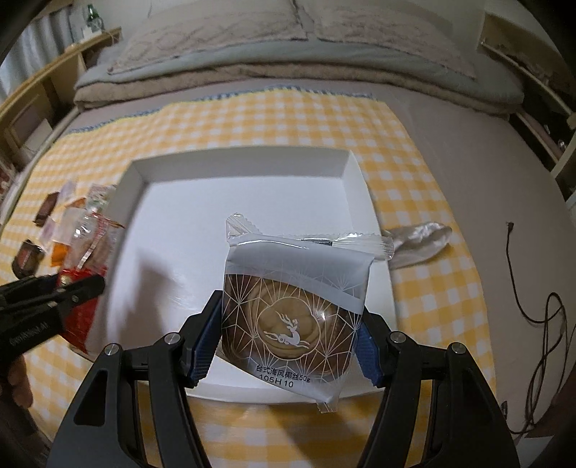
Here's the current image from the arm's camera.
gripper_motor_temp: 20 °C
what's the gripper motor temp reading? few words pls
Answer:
20 °C
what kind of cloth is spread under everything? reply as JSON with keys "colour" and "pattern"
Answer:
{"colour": "yellow and white", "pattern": "checked"}
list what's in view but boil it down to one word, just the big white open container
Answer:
Box
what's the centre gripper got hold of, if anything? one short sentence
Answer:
It is holding a clear and white packet with something round and brown inside.
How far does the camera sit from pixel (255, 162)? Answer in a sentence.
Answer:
The depth is 288mm.
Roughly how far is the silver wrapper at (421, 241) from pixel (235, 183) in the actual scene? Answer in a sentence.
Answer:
My estimate is 258mm.
